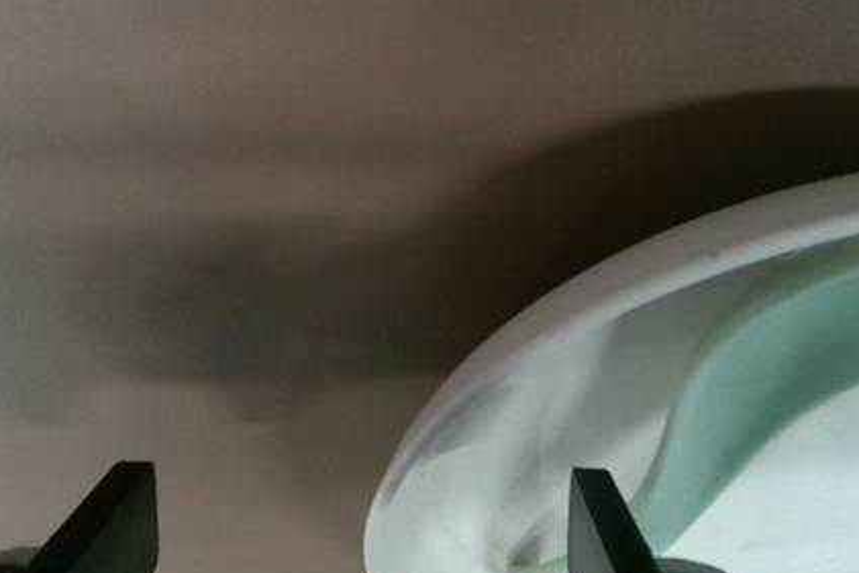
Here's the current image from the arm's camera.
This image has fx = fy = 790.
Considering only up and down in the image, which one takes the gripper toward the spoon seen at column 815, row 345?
up
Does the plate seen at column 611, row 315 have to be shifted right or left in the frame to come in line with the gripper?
left
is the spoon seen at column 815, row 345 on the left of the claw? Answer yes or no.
no
